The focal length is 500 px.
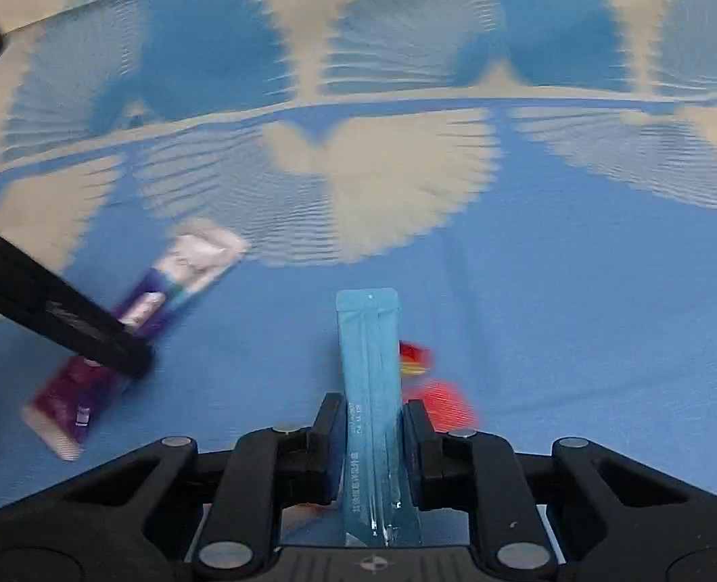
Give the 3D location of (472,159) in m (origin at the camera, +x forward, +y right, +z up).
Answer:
(0.344, 0.080, 0.093)

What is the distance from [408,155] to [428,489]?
29.2cm

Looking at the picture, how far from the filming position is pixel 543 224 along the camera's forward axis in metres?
0.289

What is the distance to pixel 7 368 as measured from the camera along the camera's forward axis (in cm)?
26.2

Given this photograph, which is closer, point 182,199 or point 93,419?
point 93,419

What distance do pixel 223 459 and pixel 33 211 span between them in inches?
14.76

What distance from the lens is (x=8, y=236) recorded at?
0.351 meters

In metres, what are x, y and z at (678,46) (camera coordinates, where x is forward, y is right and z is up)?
(0.370, 0.302, 0.233)

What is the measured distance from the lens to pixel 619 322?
22.8 cm

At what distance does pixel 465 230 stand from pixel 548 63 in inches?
7.95

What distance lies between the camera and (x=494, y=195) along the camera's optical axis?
1.029 ft

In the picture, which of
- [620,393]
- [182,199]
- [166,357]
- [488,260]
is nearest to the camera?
[620,393]

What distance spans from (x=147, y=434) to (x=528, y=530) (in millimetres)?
200

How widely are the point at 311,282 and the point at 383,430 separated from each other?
155 millimetres

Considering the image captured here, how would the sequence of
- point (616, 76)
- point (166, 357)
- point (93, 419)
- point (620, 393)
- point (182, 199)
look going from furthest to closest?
point (616, 76)
point (182, 199)
point (166, 357)
point (93, 419)
point (620, 393)

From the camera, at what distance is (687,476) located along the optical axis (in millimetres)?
165

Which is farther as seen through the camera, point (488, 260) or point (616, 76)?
point (616, 76)

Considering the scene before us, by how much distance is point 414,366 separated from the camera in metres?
0.226

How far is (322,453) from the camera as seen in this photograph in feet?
0.328

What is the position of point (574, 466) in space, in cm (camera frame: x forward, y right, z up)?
(8.1, 3.8, -3.1)

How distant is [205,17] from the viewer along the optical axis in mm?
357

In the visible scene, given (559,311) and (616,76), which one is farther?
(616,76)

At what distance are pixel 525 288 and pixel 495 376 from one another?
59 mm
